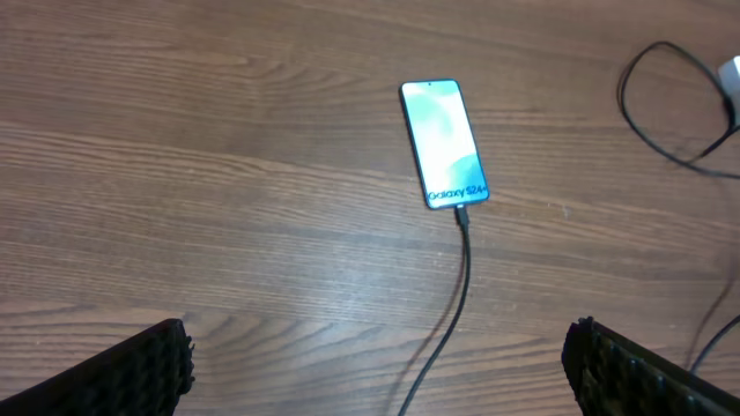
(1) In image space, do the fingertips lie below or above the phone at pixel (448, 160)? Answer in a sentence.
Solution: In the image, the fingertips are below the phone at pixel (448, 160).
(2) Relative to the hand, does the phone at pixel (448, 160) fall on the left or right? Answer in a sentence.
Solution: The phone at pixel (448, 160) lies to the gripper's right.
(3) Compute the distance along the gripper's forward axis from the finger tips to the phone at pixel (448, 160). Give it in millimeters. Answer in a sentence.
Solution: Looking down the gripper's axis, the fingertips are behind the phone at pixel (448, 160) by 337mm.
